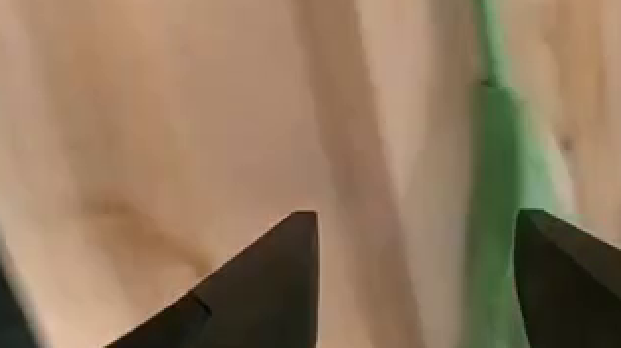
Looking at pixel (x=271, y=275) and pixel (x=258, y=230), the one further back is pixel (x=258, y=230).
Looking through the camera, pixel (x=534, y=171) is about 0.124 m away.
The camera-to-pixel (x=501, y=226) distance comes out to 0.130 m.
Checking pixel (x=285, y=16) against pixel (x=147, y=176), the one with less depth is pixel (x=285, y=16).
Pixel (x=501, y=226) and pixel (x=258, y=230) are 0.052 m apart.
